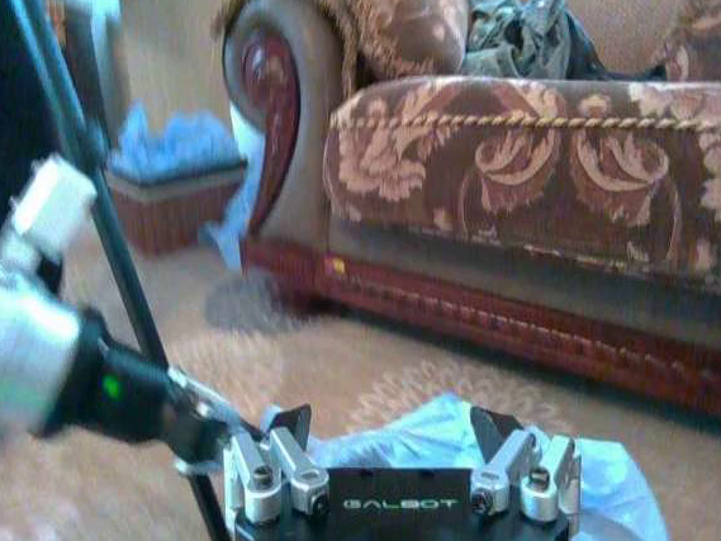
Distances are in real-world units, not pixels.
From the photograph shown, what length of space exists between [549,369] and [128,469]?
86.0 cm

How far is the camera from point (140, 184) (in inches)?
53.08

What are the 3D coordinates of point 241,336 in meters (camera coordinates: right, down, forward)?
(-0.300, 0.125, 1.041)

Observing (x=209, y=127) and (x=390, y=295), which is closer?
(x=390, y=295)

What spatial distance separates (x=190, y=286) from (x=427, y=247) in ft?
2.496

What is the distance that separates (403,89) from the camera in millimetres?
814

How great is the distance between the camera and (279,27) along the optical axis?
92.7cm

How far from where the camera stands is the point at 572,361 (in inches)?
30.81

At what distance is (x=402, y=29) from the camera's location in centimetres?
88.7

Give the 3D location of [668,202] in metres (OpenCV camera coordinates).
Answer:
(0.454, -0.076, 0.601)

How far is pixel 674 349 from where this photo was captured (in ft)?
2.312

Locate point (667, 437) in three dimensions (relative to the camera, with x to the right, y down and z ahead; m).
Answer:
(0.583, 0.238, 0.764)

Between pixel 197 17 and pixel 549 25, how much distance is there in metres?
2.054

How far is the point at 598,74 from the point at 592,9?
1.129 feet

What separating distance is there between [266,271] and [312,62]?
406 millimetres

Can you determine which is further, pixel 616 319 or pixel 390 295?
pixel 390 295

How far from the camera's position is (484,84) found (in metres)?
0.755

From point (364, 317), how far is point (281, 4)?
23.56 inches

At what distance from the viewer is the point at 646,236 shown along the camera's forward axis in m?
0.616

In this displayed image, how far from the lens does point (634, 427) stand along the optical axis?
785 mm

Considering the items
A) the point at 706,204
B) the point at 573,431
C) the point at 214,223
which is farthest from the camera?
the point at 214,223

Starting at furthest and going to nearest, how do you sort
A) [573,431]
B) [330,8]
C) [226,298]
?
[226,298] > [330,8] > [573,431]

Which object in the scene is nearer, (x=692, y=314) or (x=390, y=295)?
(x=692, y=314)
